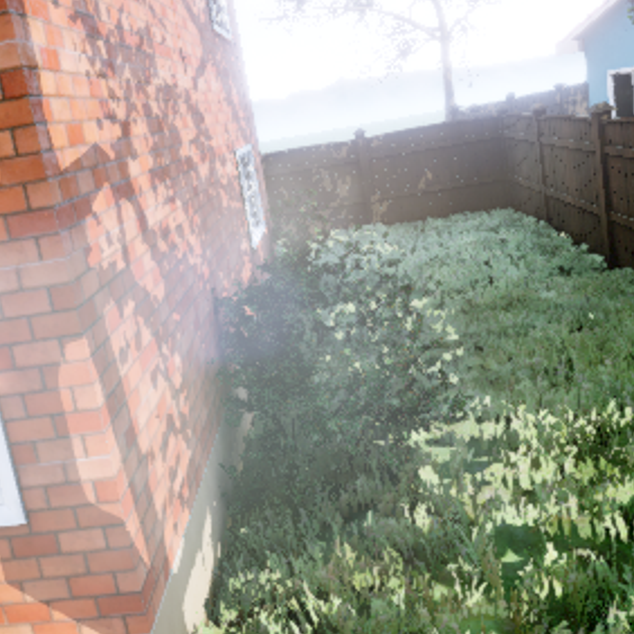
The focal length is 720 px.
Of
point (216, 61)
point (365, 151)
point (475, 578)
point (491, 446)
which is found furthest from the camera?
point (365, 151)

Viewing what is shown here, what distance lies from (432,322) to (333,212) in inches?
334

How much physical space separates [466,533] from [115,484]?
2.96 meters

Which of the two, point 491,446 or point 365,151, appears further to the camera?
point 365,151

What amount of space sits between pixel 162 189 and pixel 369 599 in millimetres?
3193

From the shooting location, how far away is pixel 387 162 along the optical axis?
17539mm

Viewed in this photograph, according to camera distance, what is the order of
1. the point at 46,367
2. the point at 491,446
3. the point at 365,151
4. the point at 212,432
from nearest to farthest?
the point at 46,367, the point at 212,432, the point at 491,446, the point at 365,151

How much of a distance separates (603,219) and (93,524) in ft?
33.0

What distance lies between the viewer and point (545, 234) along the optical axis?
14011mm

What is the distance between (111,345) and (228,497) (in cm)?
279

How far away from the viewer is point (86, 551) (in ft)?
12.1

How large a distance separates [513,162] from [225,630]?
14.2m

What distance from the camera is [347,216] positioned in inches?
705

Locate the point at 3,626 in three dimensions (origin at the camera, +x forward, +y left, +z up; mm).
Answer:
(3824, 1668, -1605)

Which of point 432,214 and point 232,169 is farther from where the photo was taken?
point 432,214

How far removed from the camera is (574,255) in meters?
12.3

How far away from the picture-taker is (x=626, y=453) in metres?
6.20

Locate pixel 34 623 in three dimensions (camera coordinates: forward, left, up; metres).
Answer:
(3.81, 1.49, -1.58)

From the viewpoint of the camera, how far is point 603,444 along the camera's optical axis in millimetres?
6332

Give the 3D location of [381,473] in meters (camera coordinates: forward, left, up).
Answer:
(6.67, -0.53, -1.35)

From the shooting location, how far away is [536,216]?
15.8 meters

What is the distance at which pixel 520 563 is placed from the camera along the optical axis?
5.26 meters
